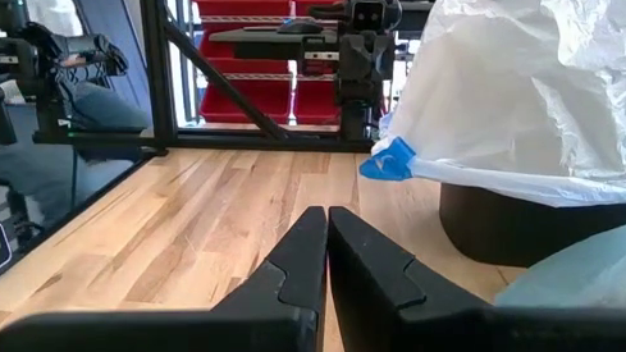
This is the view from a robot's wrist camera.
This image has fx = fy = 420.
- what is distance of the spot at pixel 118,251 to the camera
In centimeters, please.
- about 43.8 centimeters
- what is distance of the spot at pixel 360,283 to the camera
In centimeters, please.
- about 7.6 centimeters
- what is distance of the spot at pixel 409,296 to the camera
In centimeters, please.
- about 6.3 centimeters
